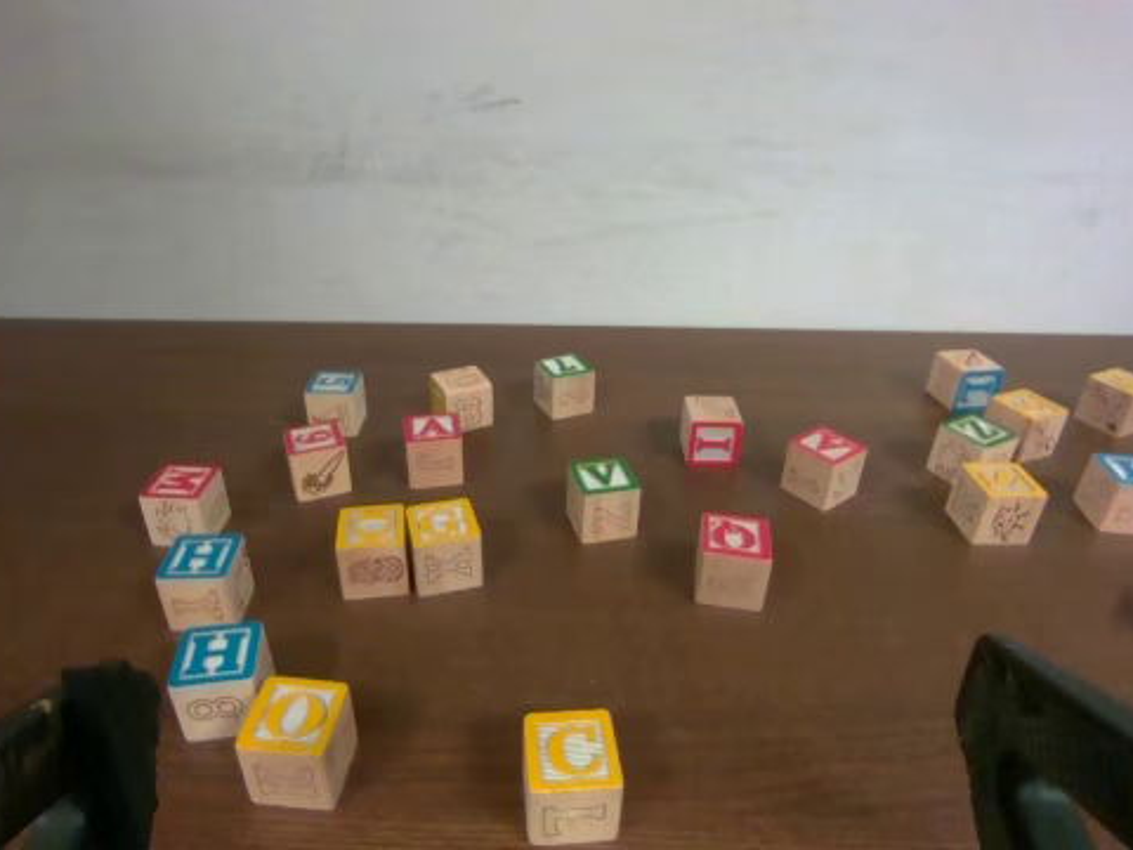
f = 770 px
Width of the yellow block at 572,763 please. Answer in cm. 3.0
